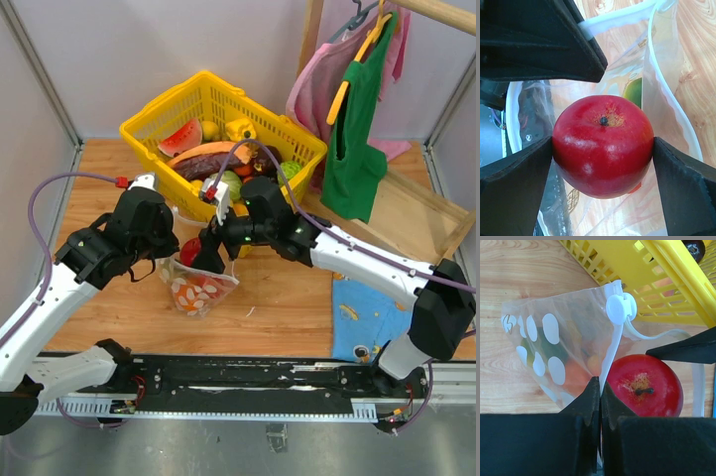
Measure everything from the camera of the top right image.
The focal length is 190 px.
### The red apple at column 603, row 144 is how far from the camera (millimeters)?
The red apple at column 603, row 144 appears at a camera distance of 117 mm.

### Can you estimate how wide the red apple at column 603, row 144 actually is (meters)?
To fit around the red apple at column 603, row 144, the fingers should spread 0.070 m.

